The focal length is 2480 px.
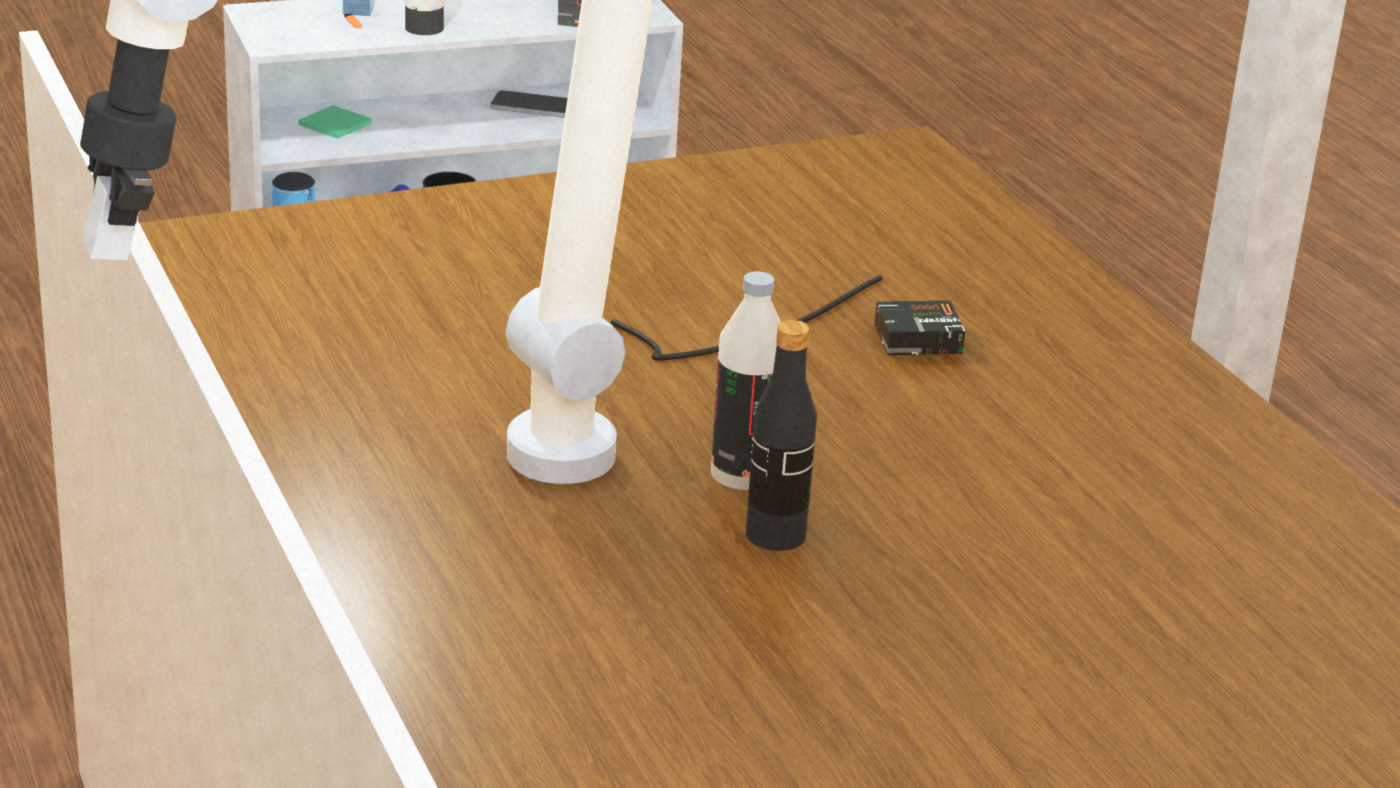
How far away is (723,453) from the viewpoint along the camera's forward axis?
2.509 meters

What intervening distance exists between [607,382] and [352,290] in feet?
1.636

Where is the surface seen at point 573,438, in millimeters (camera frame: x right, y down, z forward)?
(-128, 45, 2506)

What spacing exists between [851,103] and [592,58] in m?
3.268

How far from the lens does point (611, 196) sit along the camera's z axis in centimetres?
239.4

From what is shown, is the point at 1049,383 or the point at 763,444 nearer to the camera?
the point at 763,444

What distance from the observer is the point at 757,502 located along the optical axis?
2.406 meters

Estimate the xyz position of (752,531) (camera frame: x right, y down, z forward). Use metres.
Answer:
(0.051, 0.135, 2.426)

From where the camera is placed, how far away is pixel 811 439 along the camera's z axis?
7.799ft

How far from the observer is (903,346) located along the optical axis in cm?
278.7

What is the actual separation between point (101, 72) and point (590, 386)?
330.4 cm

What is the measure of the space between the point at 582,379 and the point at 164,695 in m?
0.558

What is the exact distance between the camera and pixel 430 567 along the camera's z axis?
236.2 cm

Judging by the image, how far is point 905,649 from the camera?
7.506 ft

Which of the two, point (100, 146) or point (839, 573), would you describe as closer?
point (100, 146)

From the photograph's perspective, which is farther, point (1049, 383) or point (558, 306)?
point (1049, 383)

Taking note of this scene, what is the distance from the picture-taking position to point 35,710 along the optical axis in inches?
135.79

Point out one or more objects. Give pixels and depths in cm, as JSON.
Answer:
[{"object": "box", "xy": [919, 327], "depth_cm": 278.8}]
